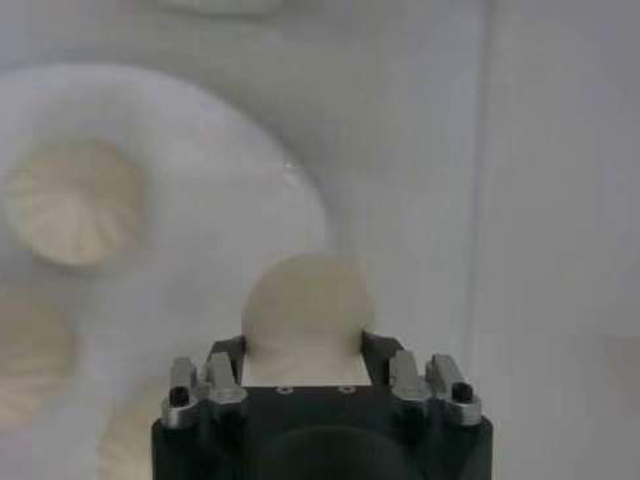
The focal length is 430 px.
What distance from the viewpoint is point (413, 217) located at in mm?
395

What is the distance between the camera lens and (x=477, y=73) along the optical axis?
425 mm

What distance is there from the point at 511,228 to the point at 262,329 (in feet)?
1.00

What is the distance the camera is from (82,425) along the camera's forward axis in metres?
0.27

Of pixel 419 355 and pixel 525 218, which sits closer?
pixel 419 355

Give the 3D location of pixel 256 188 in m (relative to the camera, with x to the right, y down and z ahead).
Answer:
(-0.047, -0.037, 0.311)

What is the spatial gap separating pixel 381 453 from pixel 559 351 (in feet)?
1.31

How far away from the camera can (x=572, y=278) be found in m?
0.47

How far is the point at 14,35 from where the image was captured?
26.6 cm

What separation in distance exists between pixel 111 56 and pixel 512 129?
14.44 inches

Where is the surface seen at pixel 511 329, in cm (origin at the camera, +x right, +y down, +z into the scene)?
(18.4, 8.6, 43.0)

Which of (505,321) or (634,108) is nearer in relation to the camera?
(505,321)

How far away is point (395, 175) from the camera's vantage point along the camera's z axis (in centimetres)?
38.7

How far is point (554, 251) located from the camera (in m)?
0.46

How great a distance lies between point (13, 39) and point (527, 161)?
1.467 ft

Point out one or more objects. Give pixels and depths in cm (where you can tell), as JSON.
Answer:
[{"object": "plate", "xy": [245, 183], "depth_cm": 30.9}, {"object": "bun", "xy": [306, 307]}]

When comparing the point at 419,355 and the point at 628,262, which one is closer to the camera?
the point at 419,355

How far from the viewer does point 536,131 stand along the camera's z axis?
45.3 cm
